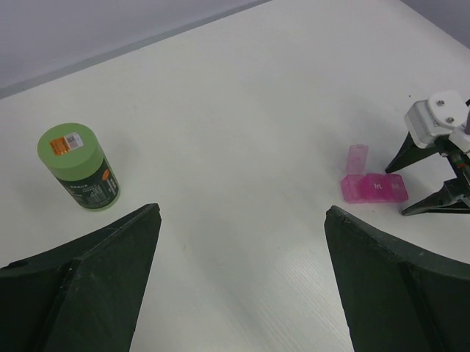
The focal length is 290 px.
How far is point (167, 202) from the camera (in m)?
0.35
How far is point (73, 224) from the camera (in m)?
0.33
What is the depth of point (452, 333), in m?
0.06
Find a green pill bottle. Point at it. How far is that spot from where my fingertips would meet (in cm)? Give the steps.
Where the fingertips would meet: pixel (240, 213), depth ~ 14.9 cm
Green pill bottle: pixel (70, 152), depth ~ 25.2 cm
Ahead = object depth - fingertip depth = 25.2 - 14.9 = 10.3 cm
Right of the fingertips ~ -15.0 cm
Down from the fingertips ~ -4.1 cm
Total distance = sqrt(ahead**2 + right**2 + down**2) = sqrt(10.3**2 + (-15.0)**2 + (-4.1)**2) = 18.7 cm
